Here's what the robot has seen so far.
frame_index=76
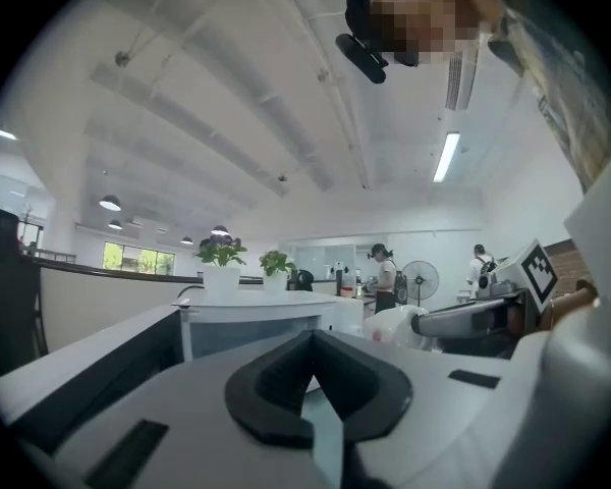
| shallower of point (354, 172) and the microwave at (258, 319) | microwave at (258, 319) |
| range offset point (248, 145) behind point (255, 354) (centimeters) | 279 |
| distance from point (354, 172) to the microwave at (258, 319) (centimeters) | 383 |
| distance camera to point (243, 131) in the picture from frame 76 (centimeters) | 253 |
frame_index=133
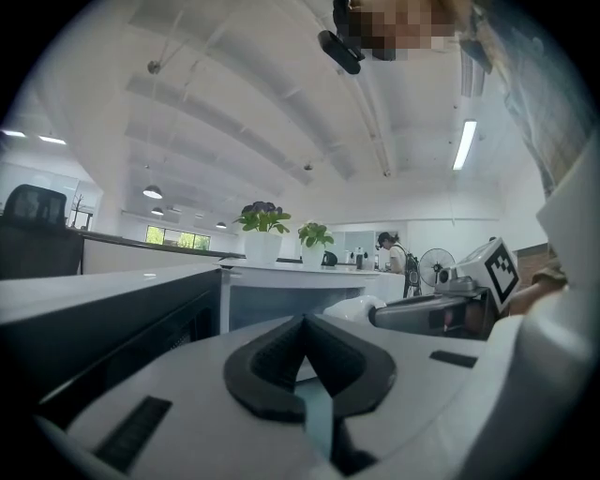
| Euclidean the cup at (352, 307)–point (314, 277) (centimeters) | 9 |
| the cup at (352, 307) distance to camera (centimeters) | 18 |
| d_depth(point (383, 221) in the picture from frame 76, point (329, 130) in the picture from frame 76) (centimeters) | 106 |
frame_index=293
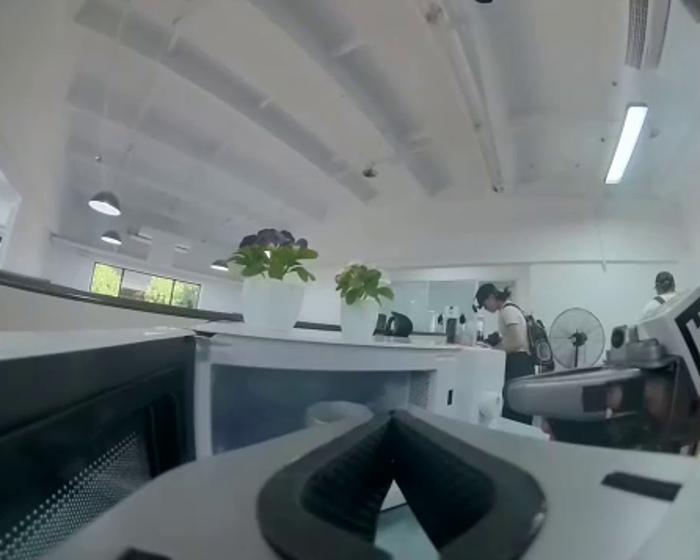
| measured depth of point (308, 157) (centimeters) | 362 |
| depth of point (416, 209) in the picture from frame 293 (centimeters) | 416 |
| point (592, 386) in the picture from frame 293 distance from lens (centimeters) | 10 |
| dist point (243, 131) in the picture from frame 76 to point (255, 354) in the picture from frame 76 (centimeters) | 354 |
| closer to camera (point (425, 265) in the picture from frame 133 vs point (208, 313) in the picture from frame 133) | point (208, 313) in the picture from frame 133 |
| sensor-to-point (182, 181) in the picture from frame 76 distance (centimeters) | 341 |
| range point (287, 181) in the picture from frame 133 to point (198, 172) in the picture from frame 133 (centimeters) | 286 |
